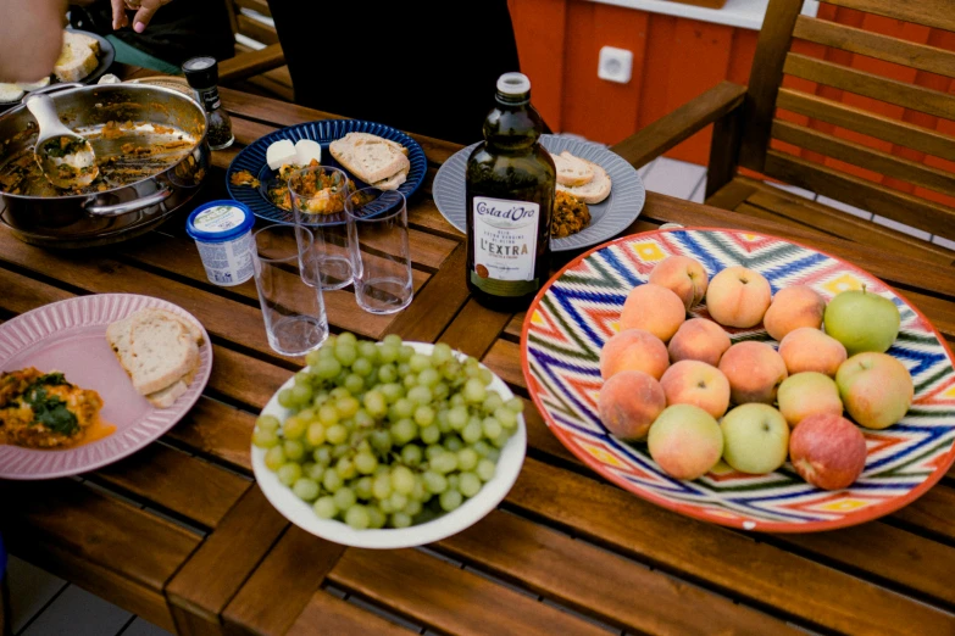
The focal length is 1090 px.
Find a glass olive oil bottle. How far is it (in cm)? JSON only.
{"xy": [509, 202], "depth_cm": 107.9}
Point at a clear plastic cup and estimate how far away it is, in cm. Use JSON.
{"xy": [288, 291], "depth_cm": 118.5}
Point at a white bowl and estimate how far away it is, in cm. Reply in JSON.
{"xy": [395, 535], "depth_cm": 89.6}
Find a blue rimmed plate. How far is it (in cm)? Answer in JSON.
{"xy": [600, 211], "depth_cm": 133.9}
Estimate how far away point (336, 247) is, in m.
1.276
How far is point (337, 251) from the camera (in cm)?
127.9
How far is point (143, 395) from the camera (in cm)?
107.8
